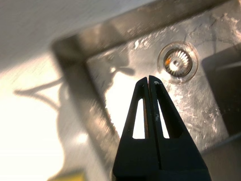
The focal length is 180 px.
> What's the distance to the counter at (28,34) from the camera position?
0.331 meters.
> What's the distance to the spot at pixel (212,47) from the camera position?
0.530 meters.
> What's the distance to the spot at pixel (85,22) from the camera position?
0.336 meters.
